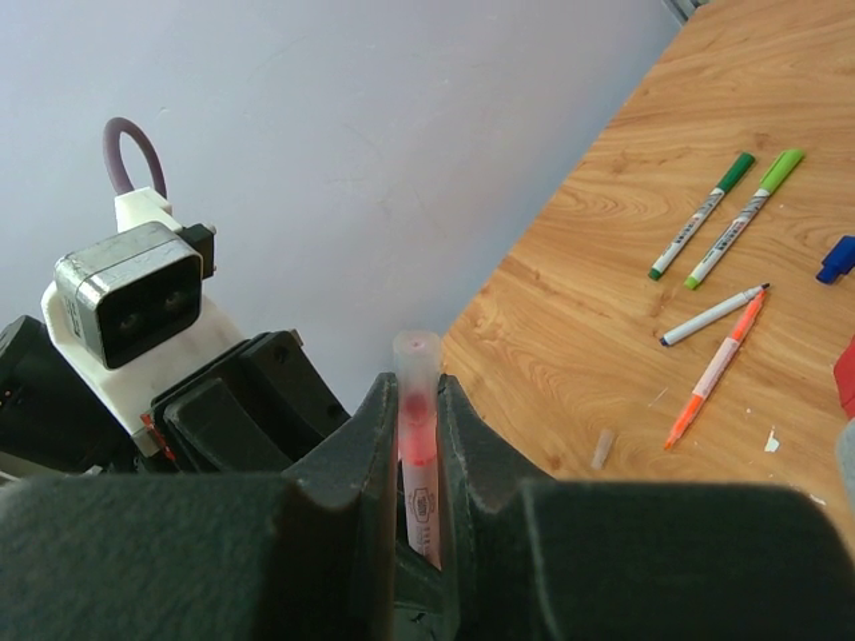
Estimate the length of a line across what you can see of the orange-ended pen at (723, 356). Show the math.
Real span ≈ 13.7 cm
Opposite edges: (666, 447), (765, 290)
Apparent span = √((765 - 666)² + (447 - 290)²) = 186 px
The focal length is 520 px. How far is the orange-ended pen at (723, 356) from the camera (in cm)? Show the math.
Distance from the camera = focal length · real span / apparent span = 520 · 13.7 / 186 = 38.3 cm
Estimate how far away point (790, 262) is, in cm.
37.9
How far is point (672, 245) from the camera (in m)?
0.476
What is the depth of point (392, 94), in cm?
71.1
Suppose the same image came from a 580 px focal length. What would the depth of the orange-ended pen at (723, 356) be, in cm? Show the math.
Distance from the camera = focal length · real span / apparent span = 580 · 13.7 / 186 = 42.7 cm
